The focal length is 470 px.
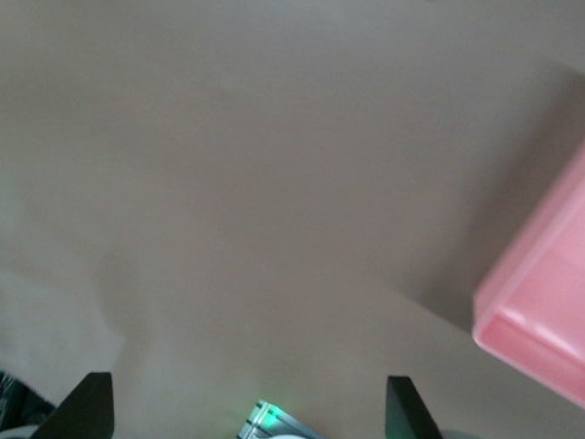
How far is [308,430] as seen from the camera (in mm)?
728

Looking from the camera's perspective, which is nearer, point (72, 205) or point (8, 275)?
point (72, 205)

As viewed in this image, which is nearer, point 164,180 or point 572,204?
point 572,204

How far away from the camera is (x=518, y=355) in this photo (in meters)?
0.52

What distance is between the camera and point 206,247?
0.69 metres

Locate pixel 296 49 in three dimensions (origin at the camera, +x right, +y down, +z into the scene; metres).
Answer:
(0.005, -0.215, 0.585)

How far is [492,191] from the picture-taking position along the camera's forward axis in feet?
1.87

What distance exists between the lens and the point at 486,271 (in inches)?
23.43

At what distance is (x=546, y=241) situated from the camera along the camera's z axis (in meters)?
0.47

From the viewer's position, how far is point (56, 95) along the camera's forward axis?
2.274 feet

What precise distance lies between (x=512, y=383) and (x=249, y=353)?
37.3cm

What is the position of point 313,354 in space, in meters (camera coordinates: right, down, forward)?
(0.031, 0.200, 0.691)

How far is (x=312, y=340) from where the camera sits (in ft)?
2.25

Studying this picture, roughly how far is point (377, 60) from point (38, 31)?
499 mm

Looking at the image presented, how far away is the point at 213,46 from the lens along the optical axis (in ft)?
2.00

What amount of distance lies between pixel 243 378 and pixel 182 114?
416mm

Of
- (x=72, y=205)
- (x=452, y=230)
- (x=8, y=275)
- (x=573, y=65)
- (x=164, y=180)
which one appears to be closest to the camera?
(x=573, y=65)

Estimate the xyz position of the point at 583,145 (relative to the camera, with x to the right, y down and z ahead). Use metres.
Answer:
(0.332, -0.084, 0.531)

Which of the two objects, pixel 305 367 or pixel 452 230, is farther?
pixel 305 367

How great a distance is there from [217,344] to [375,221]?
32.2 cm

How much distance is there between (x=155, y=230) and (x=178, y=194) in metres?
0.07

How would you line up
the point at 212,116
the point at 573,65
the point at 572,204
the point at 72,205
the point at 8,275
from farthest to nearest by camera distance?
1. the point at 8,275
2. the point at 72,205
3. the point at 212,116
4. the point at 573,65
5. the point at 572,204

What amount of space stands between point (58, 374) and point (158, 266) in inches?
13.04
